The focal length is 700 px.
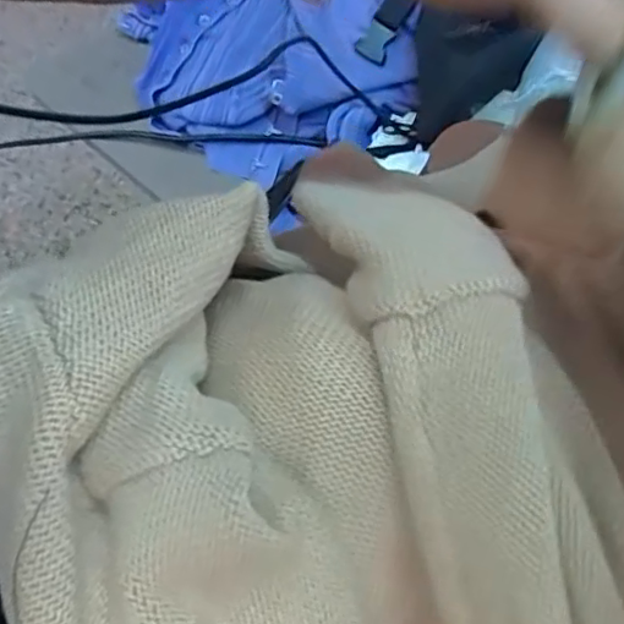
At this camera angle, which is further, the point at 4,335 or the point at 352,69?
the point at 352,69

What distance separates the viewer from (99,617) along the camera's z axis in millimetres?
199

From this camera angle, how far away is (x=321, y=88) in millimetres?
669

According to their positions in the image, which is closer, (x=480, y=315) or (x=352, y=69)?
(x=480, y=315)

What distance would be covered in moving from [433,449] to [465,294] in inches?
1.84

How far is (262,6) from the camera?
2.248ft

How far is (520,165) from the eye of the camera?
1.066 ft

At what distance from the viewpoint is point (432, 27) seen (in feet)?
2.14

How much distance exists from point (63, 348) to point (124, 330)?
17mm

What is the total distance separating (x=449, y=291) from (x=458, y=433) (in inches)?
1.66

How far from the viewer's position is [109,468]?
19.4cm

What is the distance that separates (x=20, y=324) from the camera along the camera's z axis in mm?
203

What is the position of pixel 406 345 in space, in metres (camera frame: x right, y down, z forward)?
(0.028, 0.010, 0.206)

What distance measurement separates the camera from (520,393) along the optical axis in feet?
0.63

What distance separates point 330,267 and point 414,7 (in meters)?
0.47

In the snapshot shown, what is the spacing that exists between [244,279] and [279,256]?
1.7 centimetres

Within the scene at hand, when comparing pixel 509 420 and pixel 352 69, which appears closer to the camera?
pixel 509 420

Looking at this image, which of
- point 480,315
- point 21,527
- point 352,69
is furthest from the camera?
point 352,69

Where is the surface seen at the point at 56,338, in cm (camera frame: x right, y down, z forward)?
(-6.9, 0.7, 19.8)

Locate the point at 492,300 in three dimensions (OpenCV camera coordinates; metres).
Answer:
(0.054, -0.003, 0.207)

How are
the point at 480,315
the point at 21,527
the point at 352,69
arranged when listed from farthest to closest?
1. the point at 352,69
2. the point at 480,315
3. the point at 21,527

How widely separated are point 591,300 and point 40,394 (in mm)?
185

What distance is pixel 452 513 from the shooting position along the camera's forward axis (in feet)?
0.62
